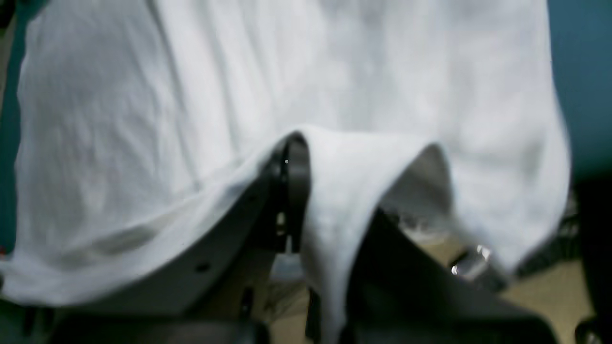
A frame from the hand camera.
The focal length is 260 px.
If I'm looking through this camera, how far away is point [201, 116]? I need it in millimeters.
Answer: 230 millimetres
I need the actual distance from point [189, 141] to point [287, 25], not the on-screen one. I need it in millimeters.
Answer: 128 millimetres
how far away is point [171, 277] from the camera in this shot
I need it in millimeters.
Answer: 53 millimetres
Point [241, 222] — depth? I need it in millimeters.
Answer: 73 millimetres
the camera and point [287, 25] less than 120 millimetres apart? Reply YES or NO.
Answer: NO
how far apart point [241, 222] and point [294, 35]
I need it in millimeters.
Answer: 179 millimetres
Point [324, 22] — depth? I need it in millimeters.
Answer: 197 millimetres
